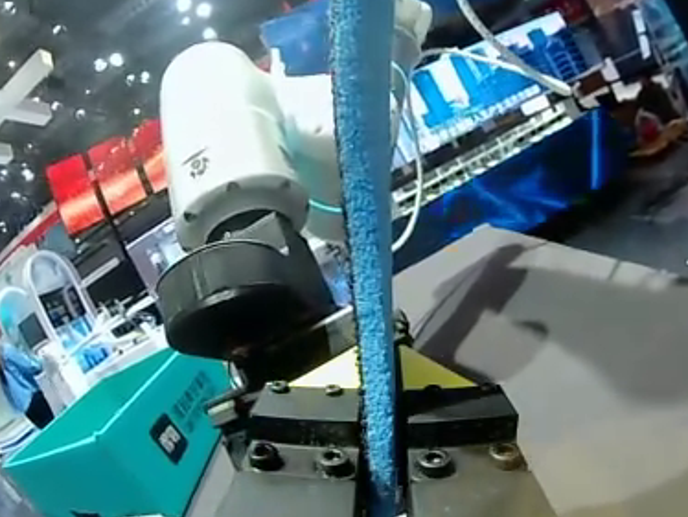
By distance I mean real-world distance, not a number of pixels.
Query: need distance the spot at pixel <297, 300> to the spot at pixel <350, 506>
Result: about 12.4 cm
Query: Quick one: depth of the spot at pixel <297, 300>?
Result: about 18.1 cm
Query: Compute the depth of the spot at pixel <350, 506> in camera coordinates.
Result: about 6.2 cm
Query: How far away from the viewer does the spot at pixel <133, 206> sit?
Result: about 525.0 cm
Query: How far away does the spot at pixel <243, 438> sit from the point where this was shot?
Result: about 21.2 cm
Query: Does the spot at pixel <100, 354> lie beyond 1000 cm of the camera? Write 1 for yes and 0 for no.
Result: 0
